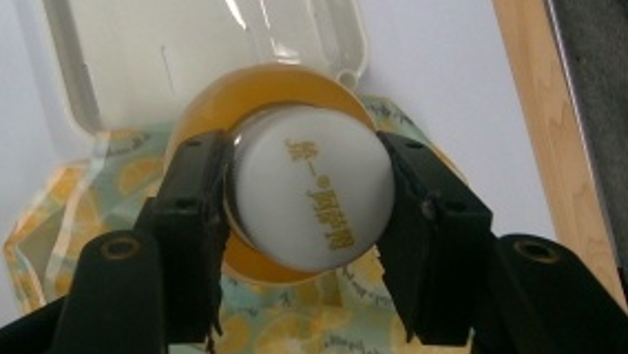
For the white cap, the width is 0.031 m.
From the viewpoint of this photo, the white cap is 0.090 m away.
